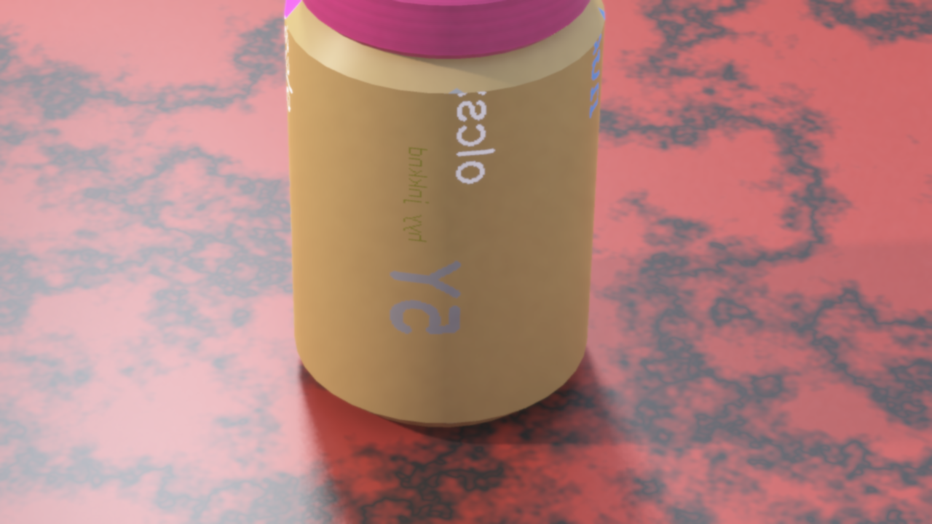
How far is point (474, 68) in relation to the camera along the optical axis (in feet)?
1.577

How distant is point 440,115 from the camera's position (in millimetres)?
482

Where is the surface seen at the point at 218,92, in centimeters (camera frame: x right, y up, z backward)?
(-6.5, 4.4, -64.6)

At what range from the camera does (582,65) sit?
0.493 m

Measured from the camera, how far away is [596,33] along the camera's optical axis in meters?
0.498

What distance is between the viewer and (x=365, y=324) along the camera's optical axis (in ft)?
1.696

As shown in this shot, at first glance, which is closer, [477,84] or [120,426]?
[477,84]

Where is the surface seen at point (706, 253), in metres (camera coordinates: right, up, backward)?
(0.057, 0.002, -0.590)

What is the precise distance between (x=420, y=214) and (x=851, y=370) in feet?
0.382

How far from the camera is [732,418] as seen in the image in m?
0.539

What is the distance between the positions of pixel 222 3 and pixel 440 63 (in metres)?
0.216

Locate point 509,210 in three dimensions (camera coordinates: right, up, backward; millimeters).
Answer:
(9, 10, -499)

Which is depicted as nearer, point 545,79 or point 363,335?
point 545,79

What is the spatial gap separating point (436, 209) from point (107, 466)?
3.63 inches

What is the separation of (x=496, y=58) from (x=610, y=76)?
0.177 meters

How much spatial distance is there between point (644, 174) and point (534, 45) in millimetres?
137

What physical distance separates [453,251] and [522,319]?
2.6cm

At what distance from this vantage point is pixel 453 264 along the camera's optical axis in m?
0.503

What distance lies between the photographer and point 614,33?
2.215 ft

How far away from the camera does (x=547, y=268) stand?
51.4 cm

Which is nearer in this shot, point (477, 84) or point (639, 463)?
point (477, 84)
